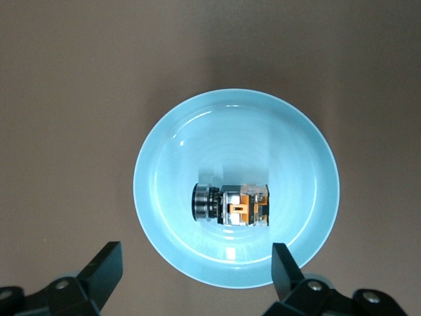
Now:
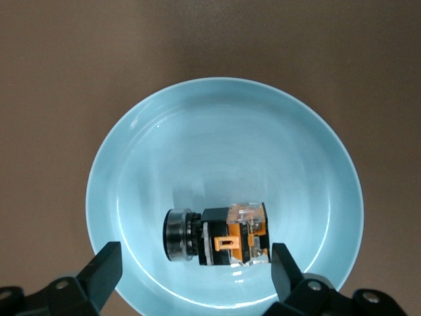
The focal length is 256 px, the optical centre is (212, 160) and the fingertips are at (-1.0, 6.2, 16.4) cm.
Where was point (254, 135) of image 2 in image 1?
[263, 134]
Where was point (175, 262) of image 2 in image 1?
[198, 222]
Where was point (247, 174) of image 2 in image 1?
[255, 162]
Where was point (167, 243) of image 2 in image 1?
[195, 207]
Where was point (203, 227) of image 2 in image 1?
[223, 196]
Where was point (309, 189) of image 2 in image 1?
[302, 176]
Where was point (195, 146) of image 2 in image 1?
[218, 138]
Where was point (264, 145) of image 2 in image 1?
[270, 141]
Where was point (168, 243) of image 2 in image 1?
[196, 206]
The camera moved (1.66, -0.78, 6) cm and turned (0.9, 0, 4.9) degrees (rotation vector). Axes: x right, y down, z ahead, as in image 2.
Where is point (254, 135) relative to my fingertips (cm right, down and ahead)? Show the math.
Match in image 1: (263, 134)
Lens distortion: small
Without the rotation = (263, 134) rotated by (-0.9, 0, -4.9) degrees = (261, 134)
Disparity in x = 261 - 254 = 7 px, too small to triangulate
Depth ≈ 17.2 cm
Right of the camera = (x - centre x) × depth / focal length = (254 - 212) × 17.2 / 256 = 2.8 cm
Down from the camera = (y - centre y) × depth / focal length = (135 - 160) × 17.2 / 256 = -1.7 cm
From the fingertips = (right, down, depth) - fingertips = (2.8, -1.7, 17.2) - (-1.0, 6.2, 16.4) = (3.8, -7.9, 0.8) cm
Would the fingertips close on that exact spot? no
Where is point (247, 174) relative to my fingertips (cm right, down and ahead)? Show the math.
Match in image 1: (255, 162)
Lens distortion: small
Without the rotation = (255, 162) rotated by (-0.9, 0, -4.9) degrees = (255, 162)
Disparity in y = 162 - 174 = -12 px
Pixels from centre = 162 - 160 = 2 px
Depth = (focal length × move down - pixels from centre × move ahead) / disparity = (256 × (-0.78) - 2 × 6) / (-12) = (-199.68 - 12) / (-12) = -211.68 / (-12) = 17.6 cm
Right of the camera = (x - centre x) × depth / focal length = (247 - 212) × 17.6 / 256 = 2.4 cm
Down from the camera = (y - centre y) × depth / focal length = (174 - 160) × 17.6 / 256 = 1.0 cm
From the fingertips = (right, down, depth) - fingertips = (2.4, 1.0, 17.6) - (-1.0, 6.2, 16.4) = (3.4, -5.2, 1.2) cm
Would the fingertips close on that exact spot? no
